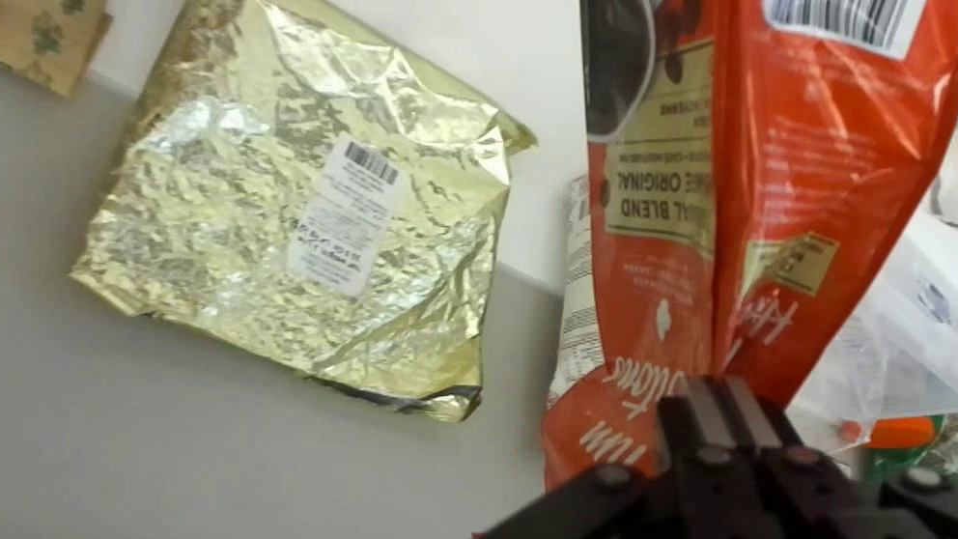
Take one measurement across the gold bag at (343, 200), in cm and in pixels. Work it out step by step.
Actual span ≈ 26.4 cm
Endpoints: (130, 123), (495, 255)
Apparent span = √((495 − 130)² + (255 − 123)²) = 388 px
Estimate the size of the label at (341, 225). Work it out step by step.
Actual span ≈ 11.0 cm
Endpoints: (319, 283), (373, 148)
Apparent span = √((373 − 319)² + (283 − 148)²) = 145 px
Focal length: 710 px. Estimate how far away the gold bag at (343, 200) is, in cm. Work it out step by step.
Distance from the camera = focal length × actual span / apparent span = 710 × 26.4 / 388 = 48.3 cm
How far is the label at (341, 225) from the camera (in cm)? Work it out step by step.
Distance from the camera = focal length × actual span / apparent span = 710 × 11.0 / 145 = 53.9 cm
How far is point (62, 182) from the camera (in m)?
0.441
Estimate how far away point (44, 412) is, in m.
0.417
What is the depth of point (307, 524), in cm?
50.0
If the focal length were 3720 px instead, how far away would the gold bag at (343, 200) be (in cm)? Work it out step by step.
Distance from the camera = focal length × actual span / apparent span = 3720 × 26.4 / 388 = 253.1 cm
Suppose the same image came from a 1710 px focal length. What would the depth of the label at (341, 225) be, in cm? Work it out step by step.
Distance from the camera = focal length × actual span / apparent span = 1710 × 11.0 / 145 = 129.7 cm
